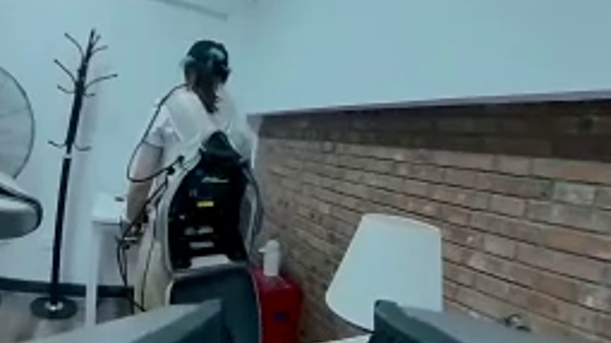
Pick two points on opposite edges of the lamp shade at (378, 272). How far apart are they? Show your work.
Physical size: about 18.4 cm
Edge pixels: (336, 272), (442, 272)
Size in pixels = 442 - 336 = 106 px
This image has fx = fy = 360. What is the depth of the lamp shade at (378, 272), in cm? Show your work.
Depth = focal length * physical size / size in pixels = 360 * 18.4 / 106 = 62.5 cm
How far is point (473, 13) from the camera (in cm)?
97.7
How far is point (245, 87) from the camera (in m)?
2.544
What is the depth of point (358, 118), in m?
1.612
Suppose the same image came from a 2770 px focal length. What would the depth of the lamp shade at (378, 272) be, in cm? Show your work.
Depth = focal length * physical size / size in pixels = 2770 * 18.4 / 106 = 480.8 cm
